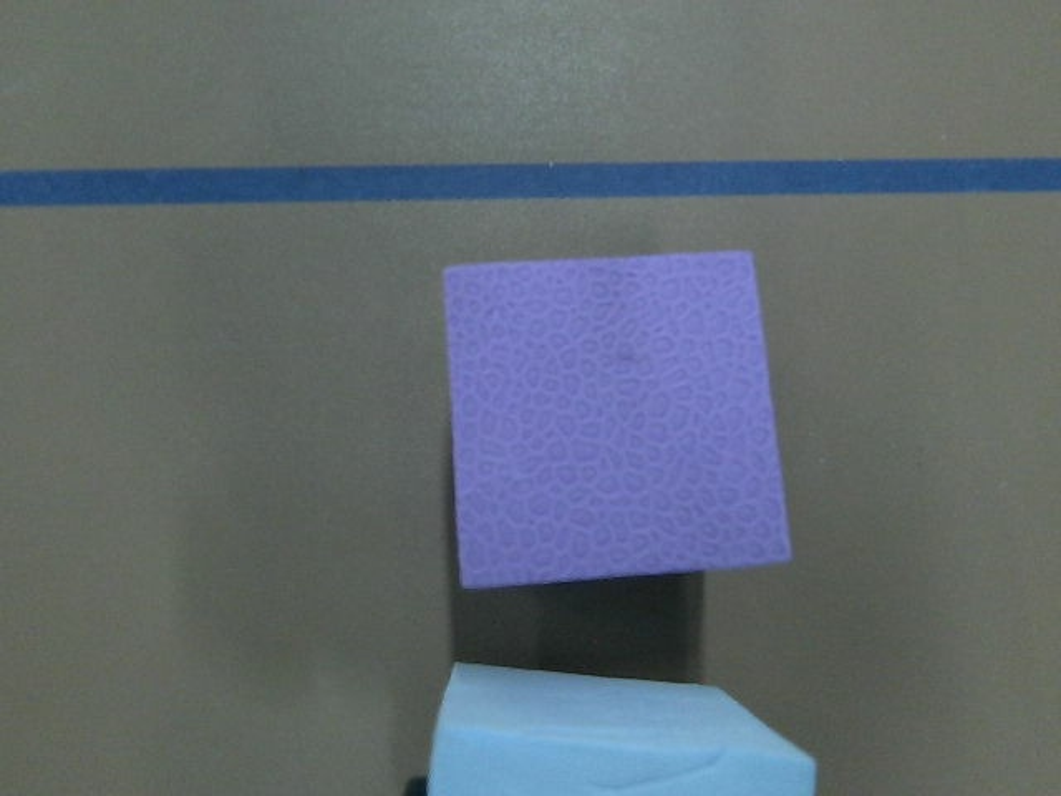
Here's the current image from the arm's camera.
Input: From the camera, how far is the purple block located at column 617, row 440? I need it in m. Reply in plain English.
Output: Relative to the camera, the purple block located at column 617, row 440 sits at a depth of 0.142 metres.
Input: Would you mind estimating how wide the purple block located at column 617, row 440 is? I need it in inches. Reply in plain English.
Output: The real-world width of the purple block located at column 617, row 440 is close to 2.4 inches.
